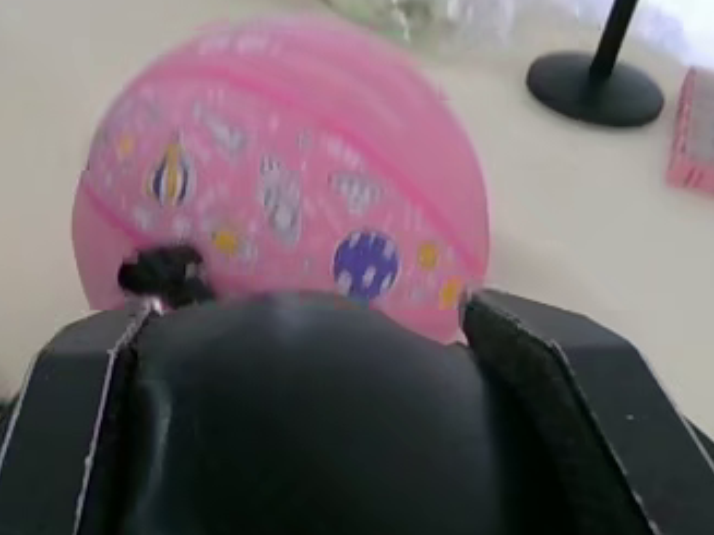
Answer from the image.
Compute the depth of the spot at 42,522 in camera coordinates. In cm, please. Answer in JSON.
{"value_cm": 5.8}
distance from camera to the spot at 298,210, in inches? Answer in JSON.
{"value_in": 11.6}
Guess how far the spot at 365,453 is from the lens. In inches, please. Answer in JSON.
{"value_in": 2.7}
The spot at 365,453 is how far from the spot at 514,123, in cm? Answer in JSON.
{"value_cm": 57.8}
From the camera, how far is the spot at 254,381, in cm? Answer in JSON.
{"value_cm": 7.2}
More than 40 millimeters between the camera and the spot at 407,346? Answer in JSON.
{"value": true}
